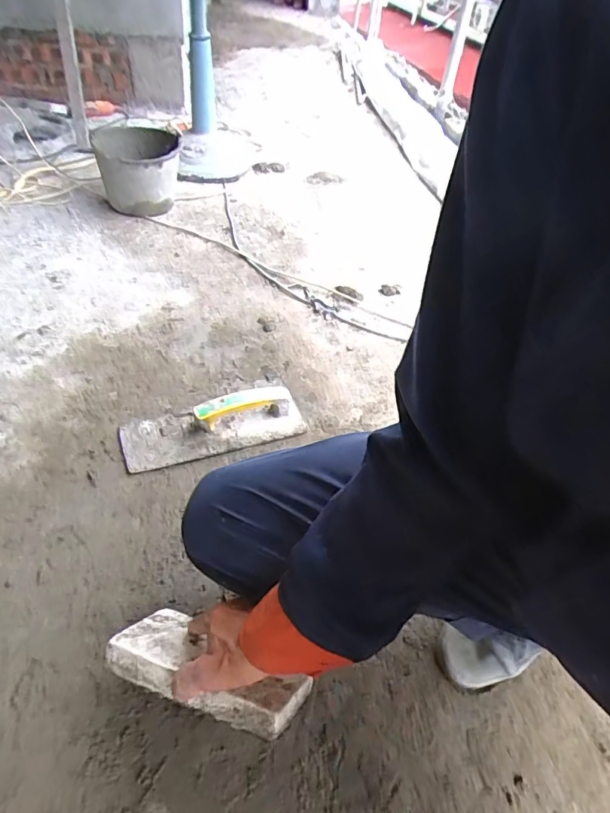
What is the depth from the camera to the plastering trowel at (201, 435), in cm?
81.1
